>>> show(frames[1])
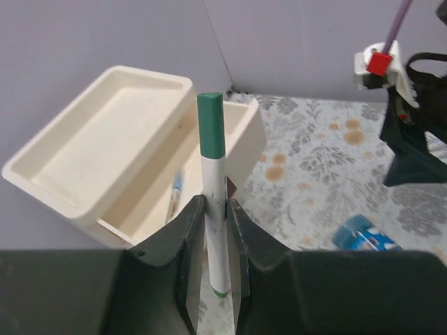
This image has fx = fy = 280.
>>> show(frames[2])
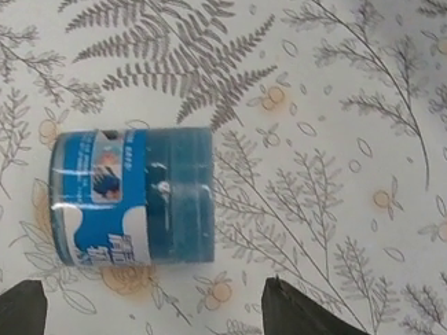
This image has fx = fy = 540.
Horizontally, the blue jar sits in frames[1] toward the right.
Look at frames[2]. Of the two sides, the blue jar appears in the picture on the left.
